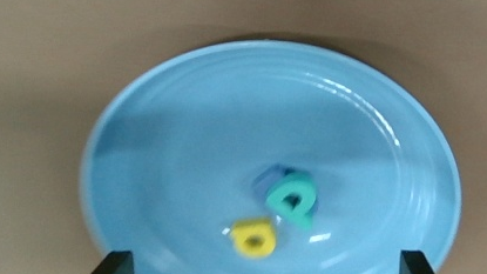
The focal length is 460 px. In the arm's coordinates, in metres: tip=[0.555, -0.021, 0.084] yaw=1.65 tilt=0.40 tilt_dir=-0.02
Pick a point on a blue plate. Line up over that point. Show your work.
Blue plate: at (180, 151)
Where the gripper would land: (283, 129)
Error right in the picture ≈ -0.057 m
Error up in the picture ≈ -0.013 m
Picture right, in the arm's axes = (cos(yaw), sin(yaw)) = (cos(1.65), sin(1.65)) = (-0.079, 0.997)
Picture up, in the arm's axes = (-sin(yaw), cos(yaw)) = (-0.997, -0.079)
Move = error right × picture right + error up × picture up = -0.057 × (-0.079, 0.997) + (-0.013) × (-0.997, -0.079) = (0.017, -0.056) m
Goal = tip + move = (0.555, -0.021) + (0.017, -0.056) = (0.572, -0.077) m
Length of the move = √(0.017² + (-0.056)²) = 0.059 m
Lined up already (within 0.02 m)? 0.059 ≥ 0.02, so no
